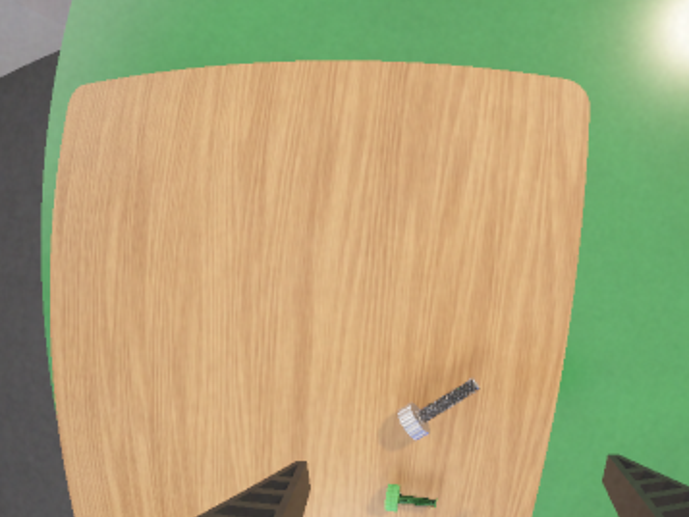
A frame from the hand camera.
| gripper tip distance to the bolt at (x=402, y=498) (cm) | 6.5 |
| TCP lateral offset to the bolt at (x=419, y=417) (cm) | left: 1.2 |
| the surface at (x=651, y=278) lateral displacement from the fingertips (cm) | right: 8.2 |
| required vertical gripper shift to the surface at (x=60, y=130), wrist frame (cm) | up: 12.6 |
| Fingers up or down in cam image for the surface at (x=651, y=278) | up |
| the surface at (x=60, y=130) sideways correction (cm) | left: 21.1 |
